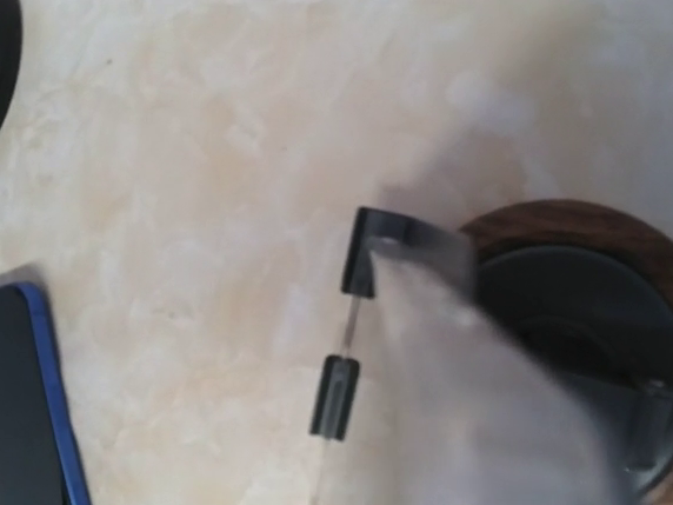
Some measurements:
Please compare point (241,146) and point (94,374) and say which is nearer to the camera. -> point (241,146)
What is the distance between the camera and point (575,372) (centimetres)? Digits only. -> 13.2
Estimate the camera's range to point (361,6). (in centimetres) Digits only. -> 17.6
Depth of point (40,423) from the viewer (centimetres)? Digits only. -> 22.8
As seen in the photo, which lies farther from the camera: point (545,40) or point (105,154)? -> point (105,154)
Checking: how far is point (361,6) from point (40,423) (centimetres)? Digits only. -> 20.3
